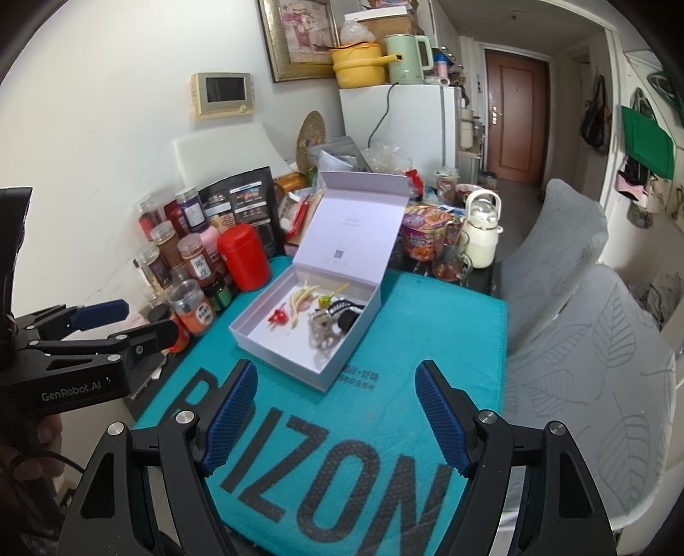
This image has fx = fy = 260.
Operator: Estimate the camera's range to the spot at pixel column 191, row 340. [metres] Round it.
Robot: 0.55m.
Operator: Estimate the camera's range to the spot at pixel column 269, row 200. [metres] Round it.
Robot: 0.63m.
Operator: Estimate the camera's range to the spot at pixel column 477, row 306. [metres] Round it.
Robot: 0.49m.
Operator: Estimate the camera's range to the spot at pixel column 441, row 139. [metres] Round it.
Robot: 0.89m.
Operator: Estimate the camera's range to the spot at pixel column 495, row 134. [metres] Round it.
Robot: 2.68m.
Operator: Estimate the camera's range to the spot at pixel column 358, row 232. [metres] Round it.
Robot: 0.57m.
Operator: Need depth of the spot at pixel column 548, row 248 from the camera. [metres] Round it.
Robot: 0.61m.
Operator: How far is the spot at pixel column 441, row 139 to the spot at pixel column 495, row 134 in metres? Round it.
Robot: 2.97m.
